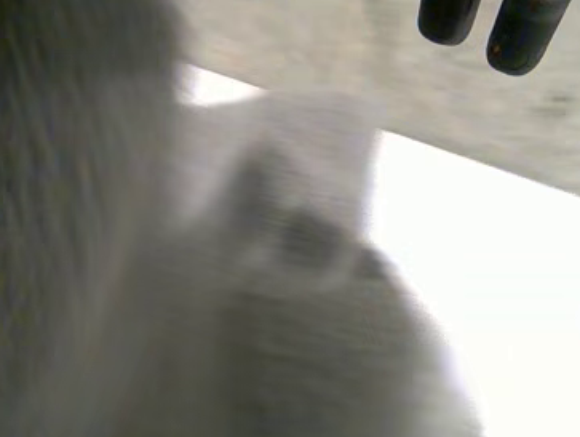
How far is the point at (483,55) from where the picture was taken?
Approximately 59.2 cm.
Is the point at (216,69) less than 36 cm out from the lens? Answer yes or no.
No.
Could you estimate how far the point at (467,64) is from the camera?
Approximately 59.8 cm.
